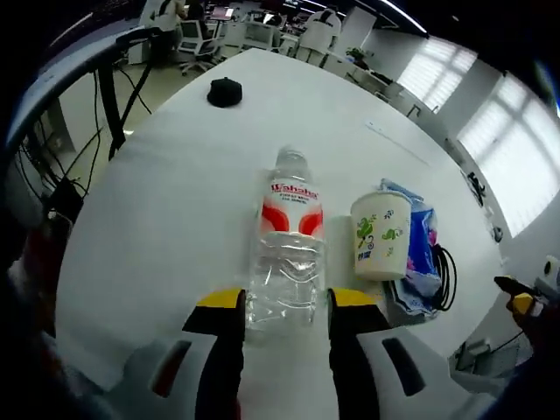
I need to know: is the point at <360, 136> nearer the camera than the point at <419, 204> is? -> No.
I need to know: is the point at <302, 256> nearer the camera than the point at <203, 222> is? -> Yes.
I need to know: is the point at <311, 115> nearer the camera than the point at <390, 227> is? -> No.
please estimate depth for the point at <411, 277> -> Approximately 16.9 cm.
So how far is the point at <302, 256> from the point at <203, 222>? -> Approximately 9.9 cm.
